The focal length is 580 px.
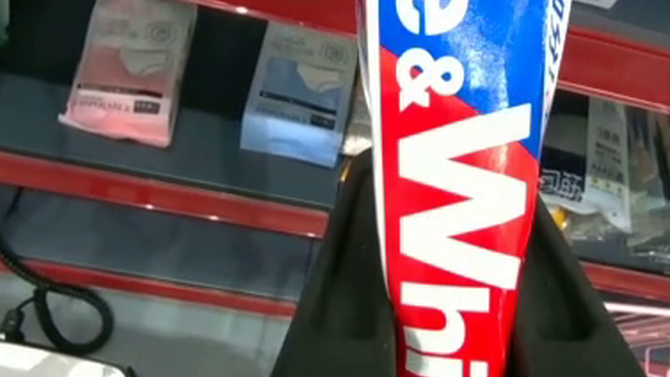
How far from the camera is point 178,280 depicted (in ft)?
3.454

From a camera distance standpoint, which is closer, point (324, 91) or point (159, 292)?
point (324, 91)

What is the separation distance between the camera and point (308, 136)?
69.0 centimetres

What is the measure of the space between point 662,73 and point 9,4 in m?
0.730

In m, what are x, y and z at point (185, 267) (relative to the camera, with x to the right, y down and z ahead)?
(-0.263, 0.142, 1.058)

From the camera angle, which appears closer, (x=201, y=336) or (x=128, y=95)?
(x=128, y=95)

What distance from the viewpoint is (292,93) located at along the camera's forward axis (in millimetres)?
703

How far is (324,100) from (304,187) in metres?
0.108

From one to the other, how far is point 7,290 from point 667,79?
3.612 feet

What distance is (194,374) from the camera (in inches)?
41.98

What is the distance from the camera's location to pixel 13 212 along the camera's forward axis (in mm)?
1055

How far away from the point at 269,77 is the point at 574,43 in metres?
0.443

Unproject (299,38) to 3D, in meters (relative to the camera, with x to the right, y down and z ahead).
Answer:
(-0.043, -0.189, 0.737)

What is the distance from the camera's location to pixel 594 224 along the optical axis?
2.184 feet

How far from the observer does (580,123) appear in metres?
0.682

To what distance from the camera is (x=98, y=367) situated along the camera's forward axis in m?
0.863

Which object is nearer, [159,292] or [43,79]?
[43,79]

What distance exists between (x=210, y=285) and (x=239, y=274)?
52 millimetres

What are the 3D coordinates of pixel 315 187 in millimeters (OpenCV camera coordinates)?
(-22, 0, 711)

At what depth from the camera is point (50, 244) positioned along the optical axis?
1.051 meters

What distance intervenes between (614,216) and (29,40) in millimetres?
728
